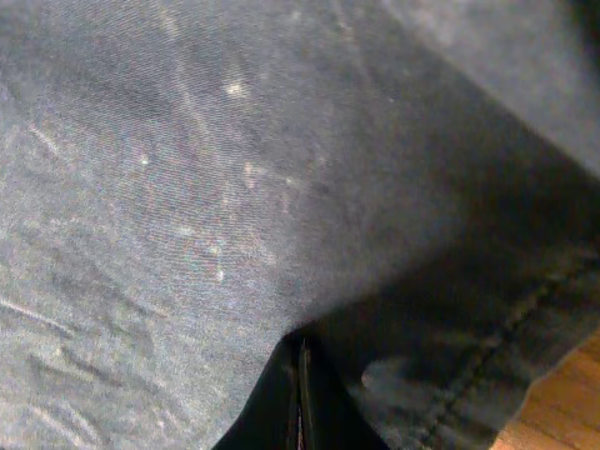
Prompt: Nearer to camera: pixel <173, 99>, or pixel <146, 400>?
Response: pixel <173, 99>

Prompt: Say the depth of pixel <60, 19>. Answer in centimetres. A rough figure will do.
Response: around 10 centimetres

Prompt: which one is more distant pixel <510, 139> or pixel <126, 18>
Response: pixel <126, 18>

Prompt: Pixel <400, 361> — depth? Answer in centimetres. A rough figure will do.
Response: around 9 centimetres

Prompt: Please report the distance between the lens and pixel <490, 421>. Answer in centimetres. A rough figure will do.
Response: around 9 centimetres

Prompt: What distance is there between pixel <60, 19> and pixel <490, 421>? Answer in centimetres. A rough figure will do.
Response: around 14 centimetres

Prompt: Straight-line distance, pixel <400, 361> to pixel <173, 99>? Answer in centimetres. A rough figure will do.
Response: around 8 centimetres

